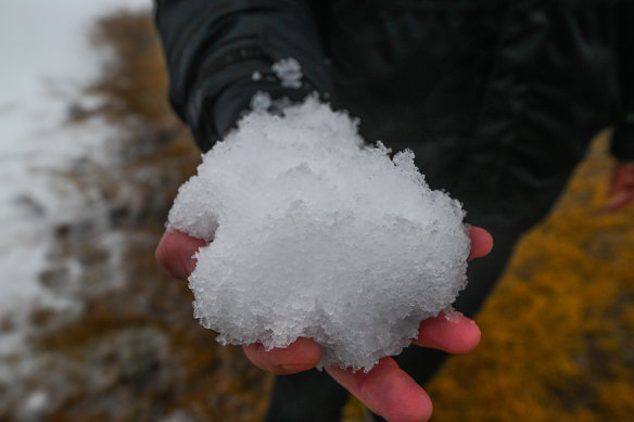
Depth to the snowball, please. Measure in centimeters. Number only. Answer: 22
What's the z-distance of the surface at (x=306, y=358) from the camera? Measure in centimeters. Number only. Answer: 21
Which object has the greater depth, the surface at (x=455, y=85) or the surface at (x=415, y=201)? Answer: surface at (x=455, y=85)
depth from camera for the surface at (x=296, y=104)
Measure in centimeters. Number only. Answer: 27
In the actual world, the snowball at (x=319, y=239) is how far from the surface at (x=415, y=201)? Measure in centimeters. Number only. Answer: 5
